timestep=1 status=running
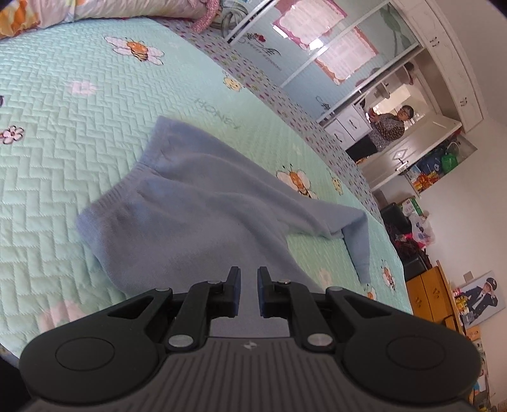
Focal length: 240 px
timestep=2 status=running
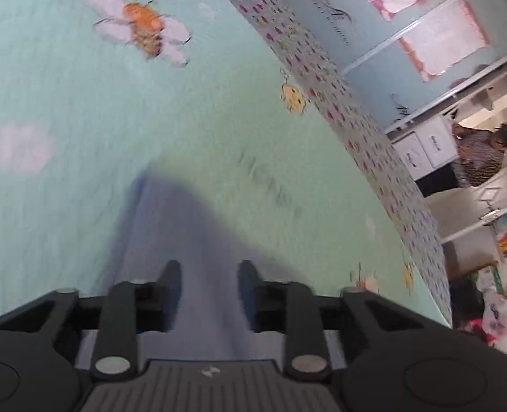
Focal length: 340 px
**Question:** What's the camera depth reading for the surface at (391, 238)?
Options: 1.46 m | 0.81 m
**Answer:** 0.81 m

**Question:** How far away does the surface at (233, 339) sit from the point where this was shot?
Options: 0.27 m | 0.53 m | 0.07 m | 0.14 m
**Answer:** 0.27 m

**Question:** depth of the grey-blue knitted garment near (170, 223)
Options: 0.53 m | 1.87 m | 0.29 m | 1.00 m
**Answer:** 0.29 m

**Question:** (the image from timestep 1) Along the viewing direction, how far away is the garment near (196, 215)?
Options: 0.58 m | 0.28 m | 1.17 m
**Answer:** 0.28 m

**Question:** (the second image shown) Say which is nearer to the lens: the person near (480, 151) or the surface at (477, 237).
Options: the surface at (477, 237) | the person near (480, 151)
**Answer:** the person near (480, 151)

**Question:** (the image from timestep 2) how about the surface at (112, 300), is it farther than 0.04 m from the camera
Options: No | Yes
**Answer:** Yes

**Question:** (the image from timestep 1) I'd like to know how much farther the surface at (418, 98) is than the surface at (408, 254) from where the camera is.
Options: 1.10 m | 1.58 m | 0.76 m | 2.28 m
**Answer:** 0.76 m

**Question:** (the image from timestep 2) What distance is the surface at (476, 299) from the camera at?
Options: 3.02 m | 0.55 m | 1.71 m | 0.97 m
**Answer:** 1.71 m

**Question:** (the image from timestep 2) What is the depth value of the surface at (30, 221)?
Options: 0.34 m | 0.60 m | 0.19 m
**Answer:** 0.19 m

